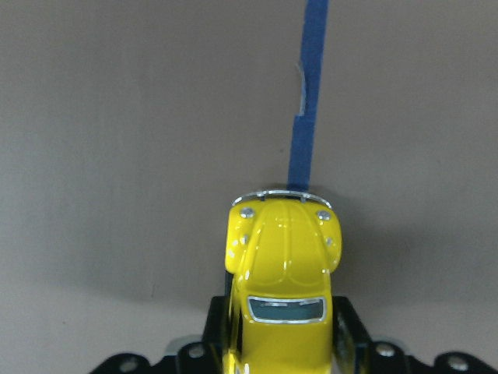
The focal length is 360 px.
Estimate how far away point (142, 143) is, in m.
0.159
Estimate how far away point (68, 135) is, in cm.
15.7
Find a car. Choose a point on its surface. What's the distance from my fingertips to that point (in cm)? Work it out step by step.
Where the fingertips would meet: pixel (279, 318), depth ≈ 16.0 cm
Car: pixel (284, 241), depth ≈ 14.2 cm
Ahead = object depth - fingertip depth = 14.2 - 16.0 = -1.8 cm
Right of the fingertips ≈ 0.1 cm
Down from the fingertips ≈ -3.7 cm
Straight-line distance = sqrt(ahead^2 + right^2 + down^2) = sqrt((-1.8)^2 + 0.1^2 + (-3.7)^2) = 4.1 cm
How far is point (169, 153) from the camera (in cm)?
16.0
